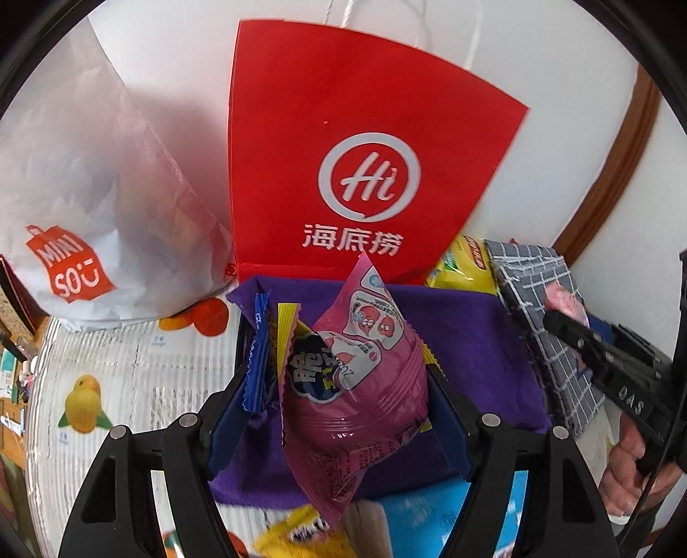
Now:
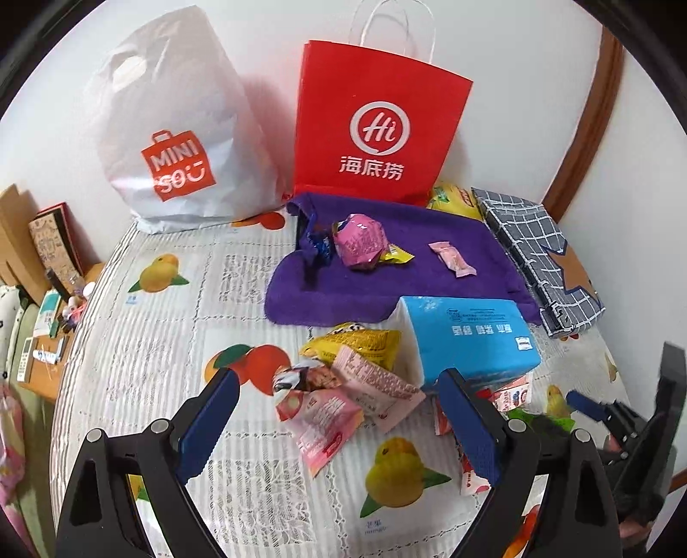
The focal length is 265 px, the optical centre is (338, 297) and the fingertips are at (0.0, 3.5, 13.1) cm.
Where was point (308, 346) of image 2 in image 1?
[263, 548]
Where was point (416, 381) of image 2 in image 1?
out of view
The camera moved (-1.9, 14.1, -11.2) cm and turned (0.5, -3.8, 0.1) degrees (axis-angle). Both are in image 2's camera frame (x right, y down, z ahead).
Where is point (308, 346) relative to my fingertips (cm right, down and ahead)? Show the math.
In image 1: (263, 548)
Lens distortion: too large to triangulate
Depth by eye ≈ 23.4 cm
Right of the camera = (x - centre x) · depth / focal length = (308 - 338) · 23.4 / 265 = -2.6 cm
Down from the camera = (y - centre y) · depth / focal length = (346 - 297) · 23.4 / 265 = 4.3 cm
From the fingertips = (right, down, depth) - fingertips = (-2.6, 4.3, 23.4) - (0.0, 3.5, 13.1) = (-2.6, 0.8, 10.3) cm
Is that point where the fingertips would close? no
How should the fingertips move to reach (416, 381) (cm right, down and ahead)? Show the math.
In image 1: out of view, so can't triangulate
Depth by eye ≈ 19.9 cm
Right of the camera ≈ 6.2 cm
Down from the camera ≈ 6.7 cm
From the fingertips = (right, down, depth) - fingertips = (6.2, 6.7, 19.9) - (0.0, 3.5, 13.1) = (6.2, 3.2, 6.8) cm
Is that point where the fingertips would close? no
